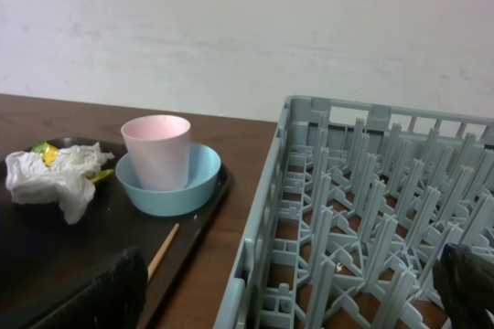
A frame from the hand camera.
Query: How far away along the pointing direction is the tray located at (49, 250) from the gripper fingertips?
1) 15.0 cm
2) 32.1 cm
Result: 1) 15.0 cm
Query: Distance of the cup from the gripper fingertips?
1) 39.7 cm
2) 17.6 cm
3) 26.4 cm
Result: 3) 26.4 cm
Query: Tool tip moves 20 cm along its heading. Still short of the big square grey plastic crate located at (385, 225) afterwards?
1) Yes
2) No
Result: 2) No
